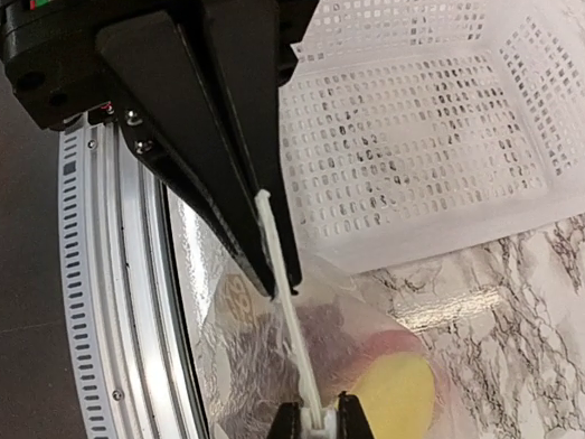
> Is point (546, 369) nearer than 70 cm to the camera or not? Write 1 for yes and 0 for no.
1
